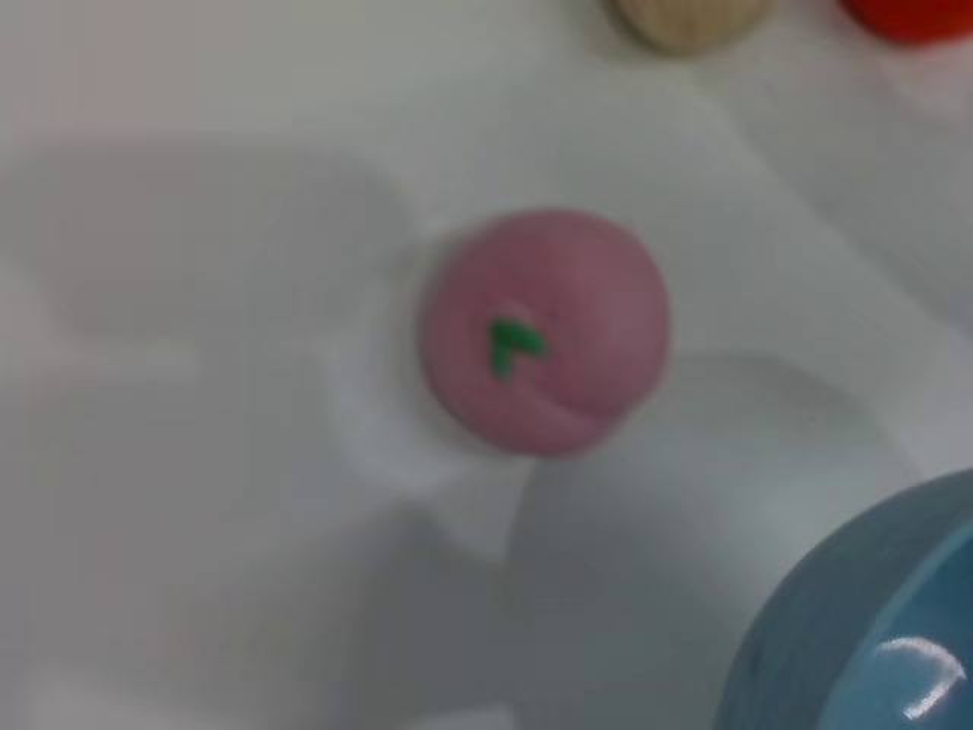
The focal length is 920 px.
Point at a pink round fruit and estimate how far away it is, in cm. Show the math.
Location: (545, 320)
Edges: (456, 418), (636, 239)
Size in the image = √((636 − 456)² + (418 − 239)²) = 254 px
True size ≈ 6.4 cm
Depth = focal length × true size / size in the image = 920 × 6.4 / 254 = 23.2 cm
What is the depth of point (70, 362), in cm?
22.8
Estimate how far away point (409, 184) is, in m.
0.27
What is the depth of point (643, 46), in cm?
30.4
